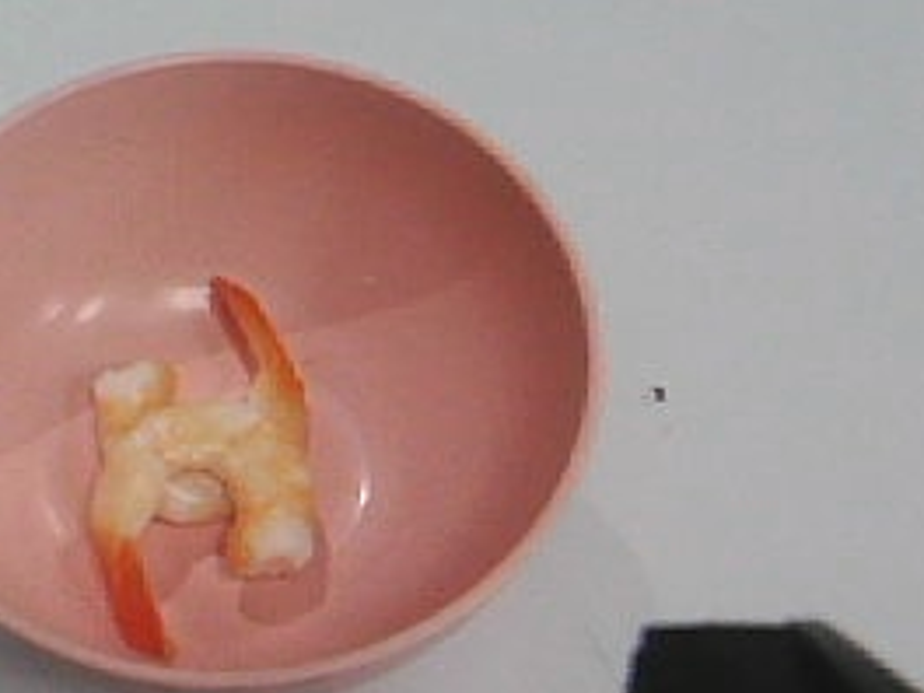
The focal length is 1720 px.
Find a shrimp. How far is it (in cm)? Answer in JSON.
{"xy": [225, 456], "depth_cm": 34.3}
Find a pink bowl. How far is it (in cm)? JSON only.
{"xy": [418, 278], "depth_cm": 35.7}
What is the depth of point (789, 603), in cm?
34.6
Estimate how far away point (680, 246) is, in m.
0.39
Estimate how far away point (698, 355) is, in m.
0.38
